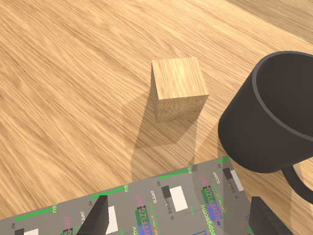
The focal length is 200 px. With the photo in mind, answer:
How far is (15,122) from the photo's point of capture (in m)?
0.211

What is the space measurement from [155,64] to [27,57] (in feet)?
0.570

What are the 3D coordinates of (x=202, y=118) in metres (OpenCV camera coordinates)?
(0.052, 0.002, 0.224)

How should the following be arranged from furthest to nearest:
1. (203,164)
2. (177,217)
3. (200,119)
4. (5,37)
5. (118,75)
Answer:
(5,37) > (118,75) > (200,119) > (203,164) > (177,217)

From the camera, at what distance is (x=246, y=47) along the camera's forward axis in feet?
0.925

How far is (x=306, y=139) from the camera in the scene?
0.128 m

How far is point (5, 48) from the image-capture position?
25.9 centimetres

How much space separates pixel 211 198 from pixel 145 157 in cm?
7.1

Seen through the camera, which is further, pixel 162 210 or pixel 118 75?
pixel 118 75

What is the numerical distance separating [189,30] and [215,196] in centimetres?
22.9

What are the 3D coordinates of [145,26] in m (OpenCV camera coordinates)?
(-0.016, -0.131, 0.292)

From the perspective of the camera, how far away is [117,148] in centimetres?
20.3

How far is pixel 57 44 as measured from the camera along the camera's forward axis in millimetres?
268

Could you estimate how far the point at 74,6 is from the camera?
30.7cm

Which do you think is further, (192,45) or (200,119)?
(192,45)

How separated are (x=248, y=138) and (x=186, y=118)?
0.071m

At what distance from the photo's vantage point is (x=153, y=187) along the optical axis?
0.172 m
